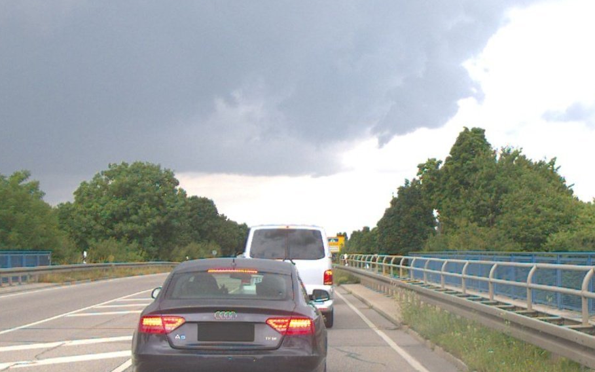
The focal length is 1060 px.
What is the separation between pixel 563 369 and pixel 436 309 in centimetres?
698

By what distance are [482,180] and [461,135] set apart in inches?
172

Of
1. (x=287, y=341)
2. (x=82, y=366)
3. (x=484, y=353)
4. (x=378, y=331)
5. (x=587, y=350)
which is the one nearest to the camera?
(x=287, y=341)

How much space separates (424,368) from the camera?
13.5m

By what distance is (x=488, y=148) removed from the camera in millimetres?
55278

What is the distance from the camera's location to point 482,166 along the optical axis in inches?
2066

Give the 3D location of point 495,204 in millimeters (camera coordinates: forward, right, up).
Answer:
(52492, 9904, -886)

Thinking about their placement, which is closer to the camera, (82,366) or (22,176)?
(82,366)

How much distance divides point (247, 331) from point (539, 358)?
3.97m

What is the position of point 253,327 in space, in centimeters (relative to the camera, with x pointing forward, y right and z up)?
(916, -38, -117)

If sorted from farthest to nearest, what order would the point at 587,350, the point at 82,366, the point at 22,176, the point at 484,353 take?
the point at 22,176
the point at 82,366
the point at 484,353
the point at 587,350

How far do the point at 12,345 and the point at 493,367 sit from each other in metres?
8.08

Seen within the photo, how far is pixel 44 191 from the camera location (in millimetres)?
51505

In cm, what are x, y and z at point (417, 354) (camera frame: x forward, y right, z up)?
(1547, 178, -237)

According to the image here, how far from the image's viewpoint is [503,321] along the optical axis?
13686mm

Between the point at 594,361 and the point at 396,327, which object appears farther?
the point at 396,327

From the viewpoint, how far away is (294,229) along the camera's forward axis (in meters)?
20.4

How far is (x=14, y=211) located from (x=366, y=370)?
36.1 meters

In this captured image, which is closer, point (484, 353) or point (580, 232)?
point (484, 353)

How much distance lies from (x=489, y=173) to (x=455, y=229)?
313cm

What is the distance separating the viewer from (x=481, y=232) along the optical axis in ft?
166

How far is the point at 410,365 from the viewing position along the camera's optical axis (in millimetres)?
14059

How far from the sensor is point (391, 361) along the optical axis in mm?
14359
